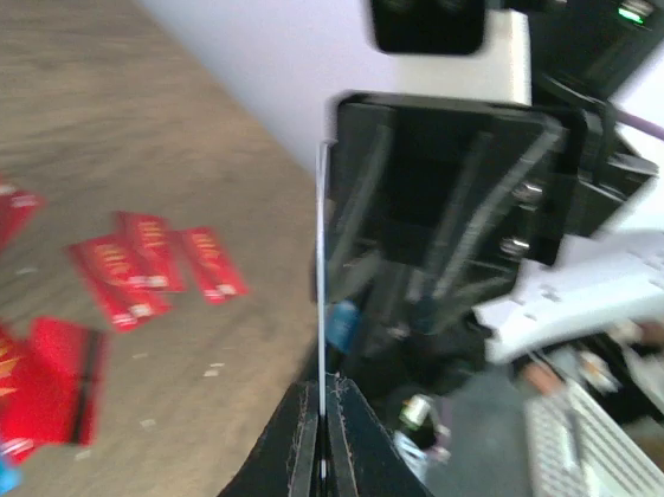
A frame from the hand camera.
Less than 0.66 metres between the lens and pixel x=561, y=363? No
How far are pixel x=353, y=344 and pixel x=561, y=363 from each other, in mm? Around 654 millimetres
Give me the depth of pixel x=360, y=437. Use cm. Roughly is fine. Around 7 centimetres
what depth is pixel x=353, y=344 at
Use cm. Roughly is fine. Around 53 centimetres
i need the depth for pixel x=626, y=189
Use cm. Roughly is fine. Around 25 centimetres
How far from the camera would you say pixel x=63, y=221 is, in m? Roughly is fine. Around 0.38 metres
